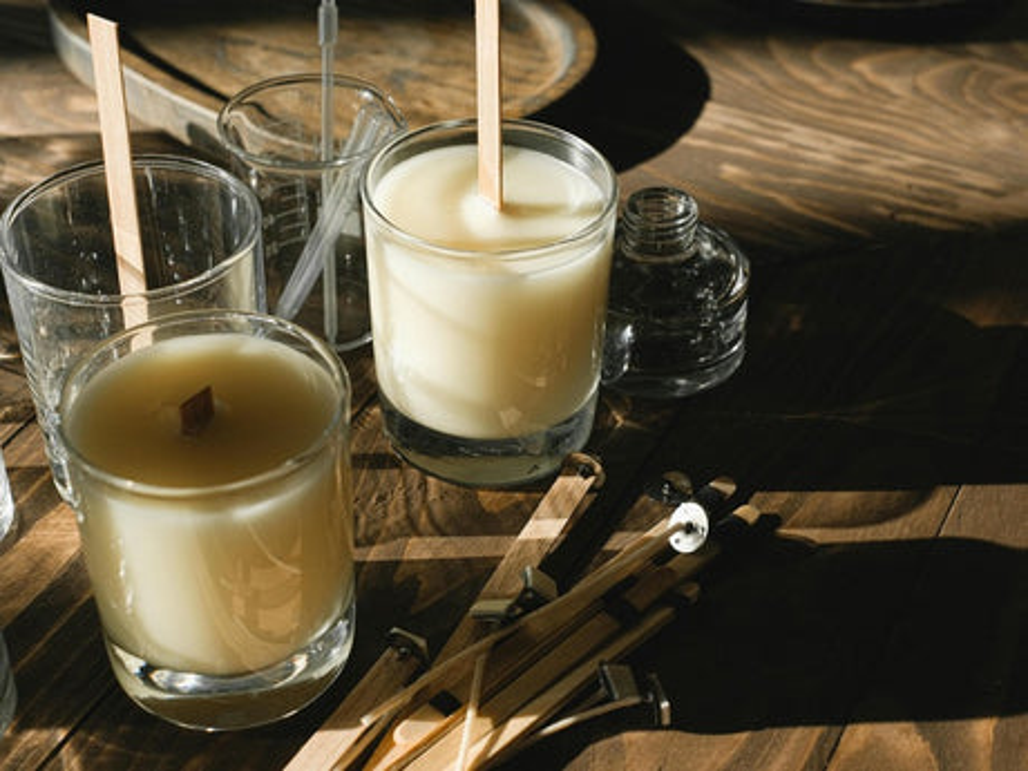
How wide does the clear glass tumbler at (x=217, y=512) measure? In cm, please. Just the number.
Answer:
7.5
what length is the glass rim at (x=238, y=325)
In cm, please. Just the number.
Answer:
8.1
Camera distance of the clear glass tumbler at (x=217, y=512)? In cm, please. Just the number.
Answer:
63.5
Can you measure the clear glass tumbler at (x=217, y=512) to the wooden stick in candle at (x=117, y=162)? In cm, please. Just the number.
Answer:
11.4
